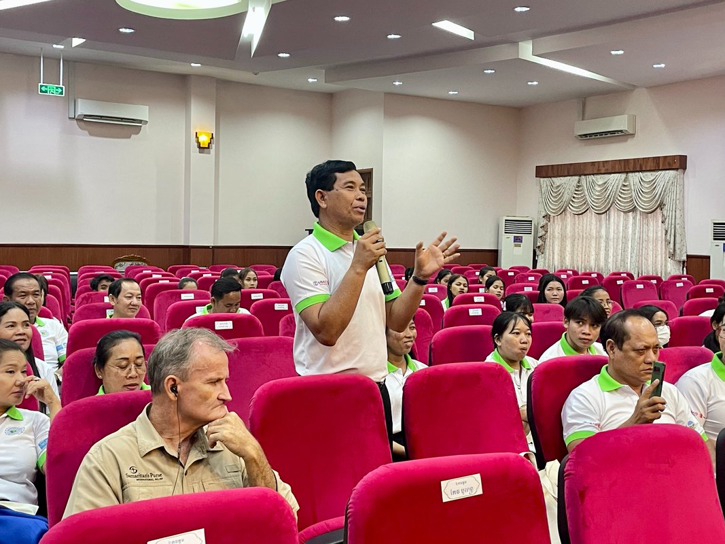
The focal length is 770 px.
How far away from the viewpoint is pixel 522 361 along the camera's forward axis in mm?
4257

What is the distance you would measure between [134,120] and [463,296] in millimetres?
9716

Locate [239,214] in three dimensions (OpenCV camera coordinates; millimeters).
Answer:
(-2495, -1165, 15631)

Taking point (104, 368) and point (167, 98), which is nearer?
point (104, 368)

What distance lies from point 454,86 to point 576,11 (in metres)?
5.01

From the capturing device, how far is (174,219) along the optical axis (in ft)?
49.3

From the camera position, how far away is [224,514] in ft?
4.83

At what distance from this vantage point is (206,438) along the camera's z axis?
2002 mm

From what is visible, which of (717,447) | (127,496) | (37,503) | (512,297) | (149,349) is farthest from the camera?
(512,297)

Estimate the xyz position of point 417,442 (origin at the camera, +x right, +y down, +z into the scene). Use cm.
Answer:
(20, 63, 283)

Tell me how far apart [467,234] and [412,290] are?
45.3 ft

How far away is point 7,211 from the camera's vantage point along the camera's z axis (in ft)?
44.3

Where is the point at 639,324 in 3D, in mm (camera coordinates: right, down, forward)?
(1097, 206, 3063)

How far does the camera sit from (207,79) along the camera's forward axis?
14.9 meters

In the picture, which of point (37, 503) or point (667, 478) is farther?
point (37, 503)

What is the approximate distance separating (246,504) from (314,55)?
10.6m

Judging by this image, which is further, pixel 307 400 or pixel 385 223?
pixel 385 223

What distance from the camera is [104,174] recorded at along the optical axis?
47.1 ft

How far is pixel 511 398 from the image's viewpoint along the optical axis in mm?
3112

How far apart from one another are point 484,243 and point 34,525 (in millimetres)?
14543

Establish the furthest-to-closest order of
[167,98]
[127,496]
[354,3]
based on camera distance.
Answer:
[167,98] > [354,3] > [127,496]

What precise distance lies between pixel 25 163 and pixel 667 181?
37.7 ft

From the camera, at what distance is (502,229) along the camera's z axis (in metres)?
16.4
